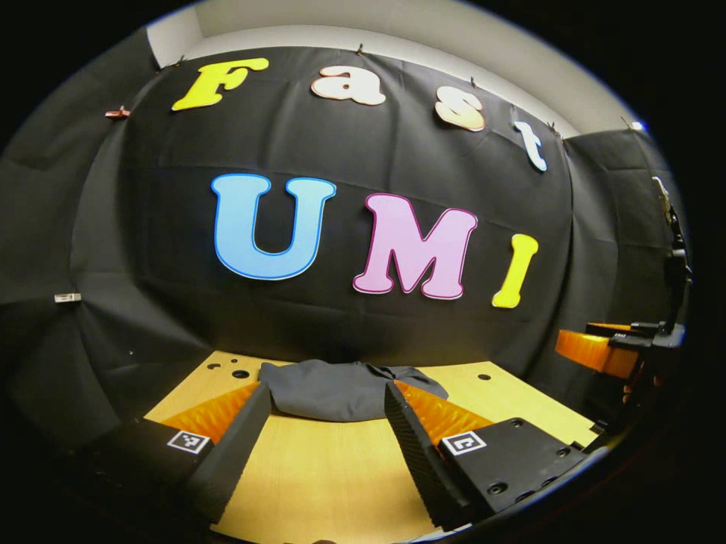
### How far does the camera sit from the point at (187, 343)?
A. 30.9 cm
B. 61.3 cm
B

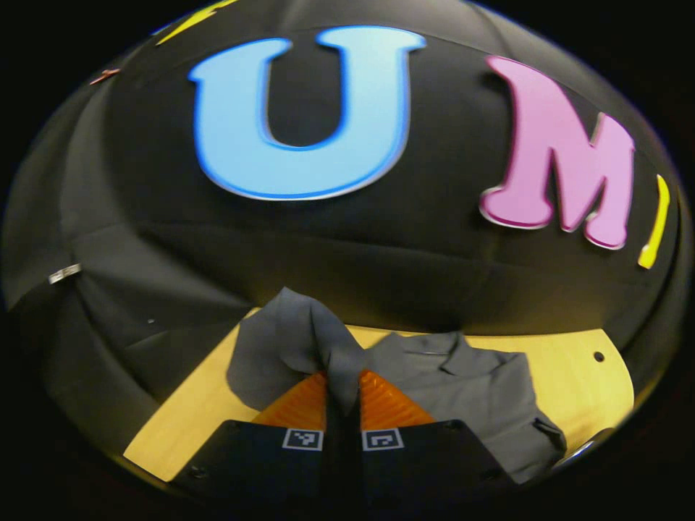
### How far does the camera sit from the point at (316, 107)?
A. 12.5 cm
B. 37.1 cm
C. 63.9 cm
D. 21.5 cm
D

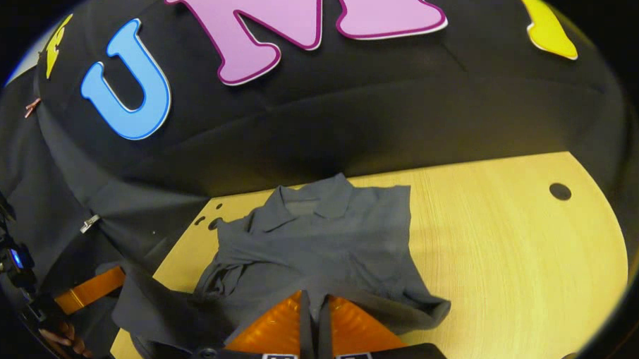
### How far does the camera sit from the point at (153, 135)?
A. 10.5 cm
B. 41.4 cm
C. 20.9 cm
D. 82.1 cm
B

